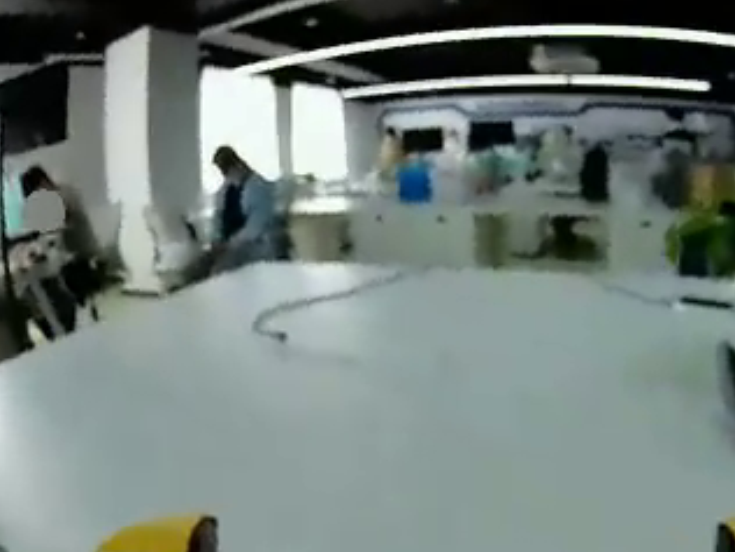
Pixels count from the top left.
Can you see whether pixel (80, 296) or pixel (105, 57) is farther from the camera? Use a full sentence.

Of pixel (80, 296) and pixel (105, 57), the one sitting further away is pixel (105, 57).

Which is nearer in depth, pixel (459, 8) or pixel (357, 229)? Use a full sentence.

Of pixel (459, 8) and pixel (357, 229), the one in front from the camera's view is pixel (357, 229).

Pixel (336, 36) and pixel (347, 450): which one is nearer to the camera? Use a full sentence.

Comparing how far pixel (336, 36) and pixel (347, 450) are from the camera, the nearer is pixel (347, 450).

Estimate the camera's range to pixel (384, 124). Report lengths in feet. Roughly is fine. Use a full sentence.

Measured from the camera, pixel (384, 124) is 19 feet away.

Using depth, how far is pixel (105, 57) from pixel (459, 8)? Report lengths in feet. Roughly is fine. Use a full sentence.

Taking depth into account, pixel (105, 57) and pixel (459, 8) are 11 feet apart.

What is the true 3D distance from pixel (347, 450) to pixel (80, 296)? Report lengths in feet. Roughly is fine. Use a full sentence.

The Euclidean distance from pixel (347, 450) to pixel (80, 296) measures 8 feet.

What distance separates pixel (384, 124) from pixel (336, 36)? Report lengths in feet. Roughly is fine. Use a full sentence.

The estimated distance from pixel (336, 36) to pixel (384, 124) is 4 feet.

